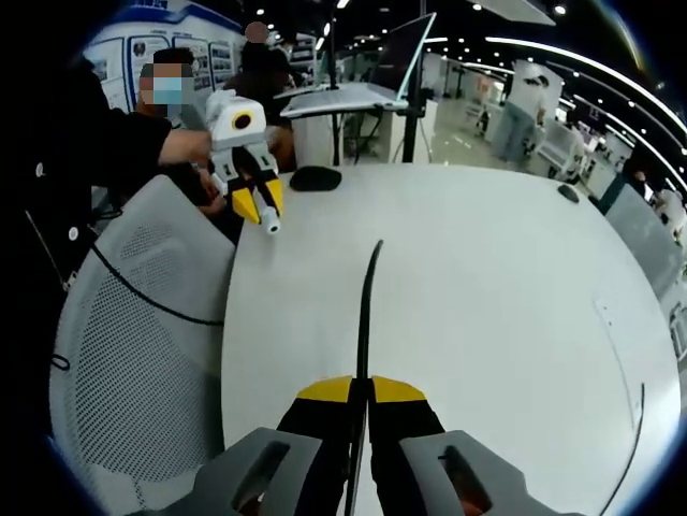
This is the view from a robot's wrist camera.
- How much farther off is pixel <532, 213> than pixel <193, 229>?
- 141mm behind.
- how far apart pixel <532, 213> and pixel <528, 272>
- Roughly 221mm in a straight line.
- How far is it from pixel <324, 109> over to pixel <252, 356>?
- About 445mm apart.
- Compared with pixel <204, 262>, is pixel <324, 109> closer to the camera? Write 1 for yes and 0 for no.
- 0
